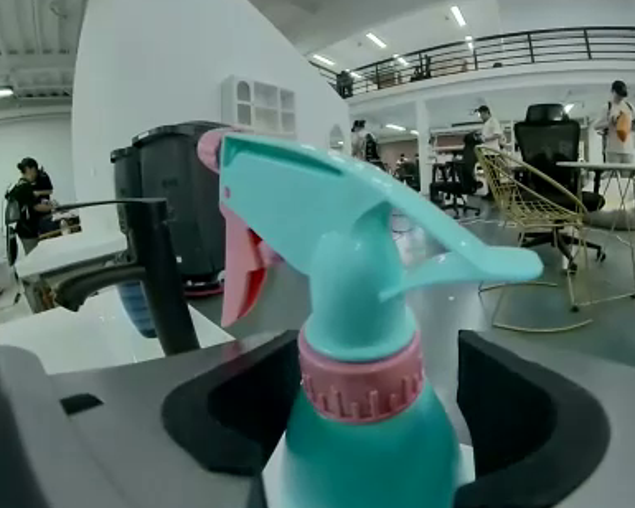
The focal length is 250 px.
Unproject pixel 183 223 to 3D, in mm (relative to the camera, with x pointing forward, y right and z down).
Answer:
(1426, -783, -156)

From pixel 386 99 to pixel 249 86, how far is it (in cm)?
379.1

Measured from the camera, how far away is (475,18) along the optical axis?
10.078ft

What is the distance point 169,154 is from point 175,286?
143.4 cm

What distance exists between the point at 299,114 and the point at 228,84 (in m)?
1.156

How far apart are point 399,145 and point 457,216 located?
3.460 metres

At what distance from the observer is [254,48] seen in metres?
2.565

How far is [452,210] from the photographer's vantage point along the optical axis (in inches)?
115.31

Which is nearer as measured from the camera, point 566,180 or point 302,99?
point 566,180

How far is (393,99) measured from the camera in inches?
190.51

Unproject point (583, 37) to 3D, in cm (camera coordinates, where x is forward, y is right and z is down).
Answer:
(170.4, 447.6, -370.8)

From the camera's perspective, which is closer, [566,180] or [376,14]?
[566,180]

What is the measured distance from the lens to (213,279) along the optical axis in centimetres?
156.4

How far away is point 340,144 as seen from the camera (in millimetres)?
4118

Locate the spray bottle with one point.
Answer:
(355, 452)

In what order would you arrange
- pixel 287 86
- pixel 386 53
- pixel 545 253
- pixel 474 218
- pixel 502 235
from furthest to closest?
pixel 386 53, pixel 287 86, pixel 474 218, pixel 502 235, pixel 545 253

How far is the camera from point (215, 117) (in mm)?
2445

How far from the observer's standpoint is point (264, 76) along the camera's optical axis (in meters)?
2.759
